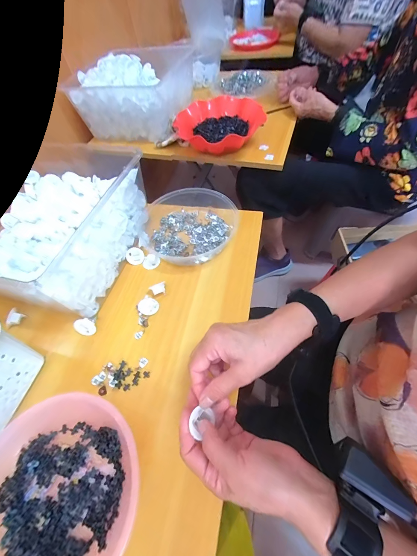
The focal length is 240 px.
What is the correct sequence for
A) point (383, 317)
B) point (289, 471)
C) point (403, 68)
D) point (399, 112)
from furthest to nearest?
point (399, 112) → point (403, 68) → point (383, 317) → point (289, 471)

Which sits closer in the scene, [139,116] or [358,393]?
[358,393]

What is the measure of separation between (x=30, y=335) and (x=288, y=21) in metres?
1.435

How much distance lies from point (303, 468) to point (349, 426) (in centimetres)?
10.3

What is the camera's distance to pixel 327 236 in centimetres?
94.0

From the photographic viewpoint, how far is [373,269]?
0.281m

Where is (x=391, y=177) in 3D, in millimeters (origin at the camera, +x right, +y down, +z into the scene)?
(471, -260, 628)

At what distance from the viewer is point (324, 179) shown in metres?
0.666

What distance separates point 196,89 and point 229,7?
0.622 m

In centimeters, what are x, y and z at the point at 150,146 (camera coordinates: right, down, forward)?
(-16.8, -37.8, 70.0)

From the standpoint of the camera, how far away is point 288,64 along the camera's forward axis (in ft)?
3.403

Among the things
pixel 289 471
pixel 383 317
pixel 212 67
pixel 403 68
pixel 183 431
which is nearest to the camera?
pixel 289 471

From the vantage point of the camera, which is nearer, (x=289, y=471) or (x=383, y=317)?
(x=289, y=471)

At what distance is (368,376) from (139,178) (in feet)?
1.564

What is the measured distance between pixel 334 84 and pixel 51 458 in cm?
116.3

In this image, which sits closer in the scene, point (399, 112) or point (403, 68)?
point (403, 68)

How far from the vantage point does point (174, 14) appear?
3.888 ft

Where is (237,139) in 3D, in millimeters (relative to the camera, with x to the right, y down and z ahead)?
(67, -322, 567)

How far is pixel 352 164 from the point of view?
0.655m

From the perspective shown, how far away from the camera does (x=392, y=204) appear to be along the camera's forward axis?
684 millimetres

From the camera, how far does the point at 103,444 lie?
29.9cm

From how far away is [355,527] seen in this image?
205 millimetres

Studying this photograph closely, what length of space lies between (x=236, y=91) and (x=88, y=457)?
104.7cm
